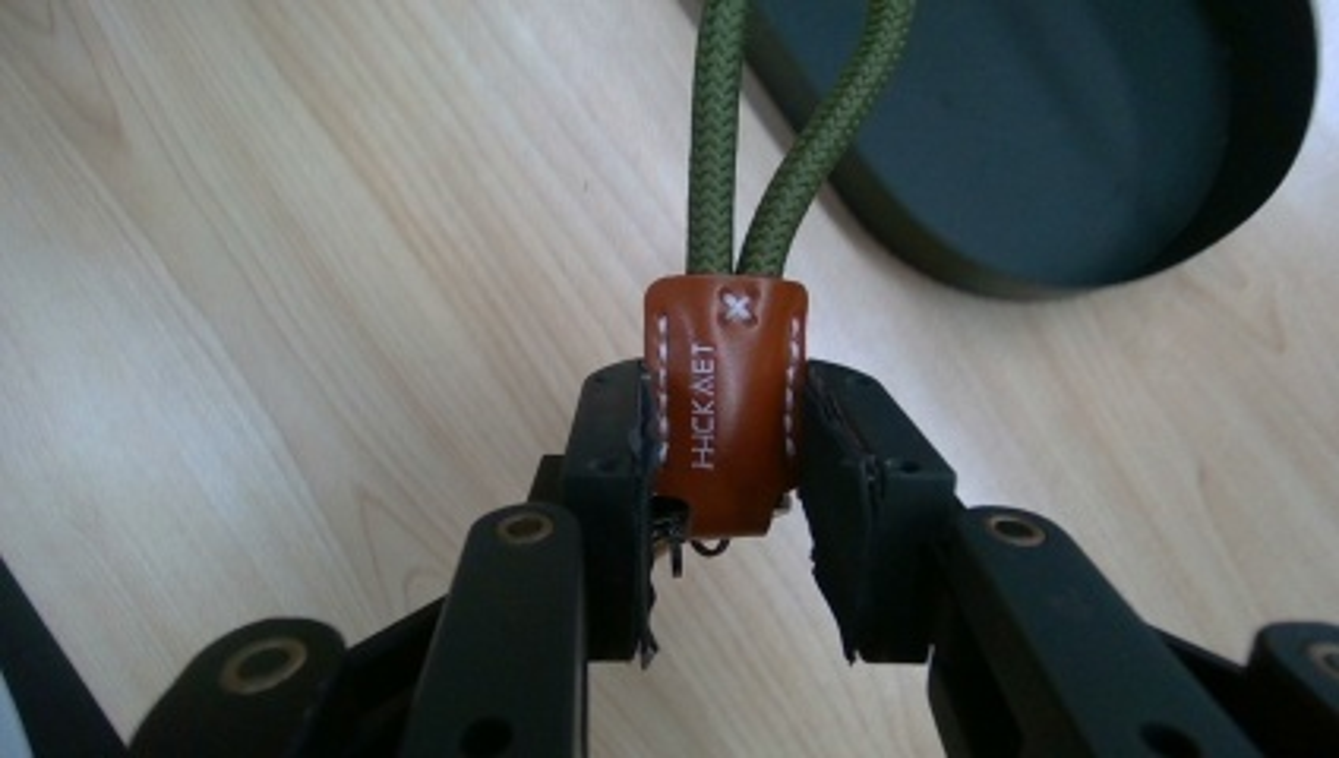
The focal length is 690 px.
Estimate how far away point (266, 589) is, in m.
0.213
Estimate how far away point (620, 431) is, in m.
0.084
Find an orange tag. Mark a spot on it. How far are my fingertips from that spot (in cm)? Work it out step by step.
Where the fingertips would meet: at (722, 418), depth: about 11.2 cm
Orange tag: at (721, 320), depth: about 9.7 cm
Forward = object depth - fingertip depth = 9.7 - 11.2 = -1.5 cm
Right of the fingertips: about -0.1 cm
Down from the fingertips: about -1.5 cm
Total distance = sqrt(forward^2 + right^2 + down^2) = sqrt((-1.5)^2 + (-0.1)^2 + (-1.5)^2) = 2.1 cm
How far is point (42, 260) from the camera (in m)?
0.216
